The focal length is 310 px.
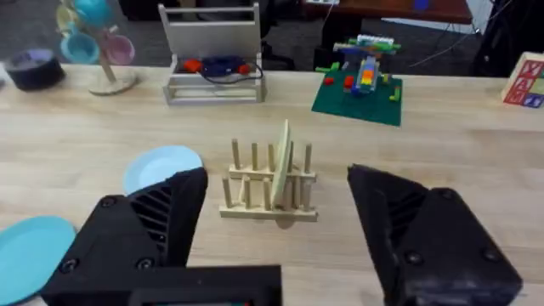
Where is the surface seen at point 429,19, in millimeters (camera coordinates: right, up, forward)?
(606, 511, 1224)

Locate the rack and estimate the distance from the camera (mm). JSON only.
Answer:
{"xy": [268, 183], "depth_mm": 452}

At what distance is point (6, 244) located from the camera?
0.39 m

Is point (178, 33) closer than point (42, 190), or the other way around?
point (42, 190)

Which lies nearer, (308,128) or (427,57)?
(308,128)

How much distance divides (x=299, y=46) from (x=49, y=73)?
2.36 m

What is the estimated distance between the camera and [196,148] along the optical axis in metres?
0.52

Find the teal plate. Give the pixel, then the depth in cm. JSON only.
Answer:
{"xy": [34, 242], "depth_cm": 38.7}

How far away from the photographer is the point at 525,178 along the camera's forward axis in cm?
45.9

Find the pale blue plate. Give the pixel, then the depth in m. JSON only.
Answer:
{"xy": [161, 166], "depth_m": 0.478}

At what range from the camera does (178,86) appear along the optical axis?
0.59 m

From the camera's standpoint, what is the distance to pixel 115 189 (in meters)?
0.45

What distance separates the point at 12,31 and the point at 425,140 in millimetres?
3969

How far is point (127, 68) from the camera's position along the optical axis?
0.69 m

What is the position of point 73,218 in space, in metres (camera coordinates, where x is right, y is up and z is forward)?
(-0.272, -0.095, 0.417)

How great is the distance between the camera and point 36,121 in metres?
0.57

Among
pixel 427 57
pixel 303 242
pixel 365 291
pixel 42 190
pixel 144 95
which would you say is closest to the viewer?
pixel 365 291

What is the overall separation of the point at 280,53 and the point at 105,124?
2282 millimetres

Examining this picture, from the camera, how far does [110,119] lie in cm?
57.3

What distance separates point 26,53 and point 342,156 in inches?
27.95
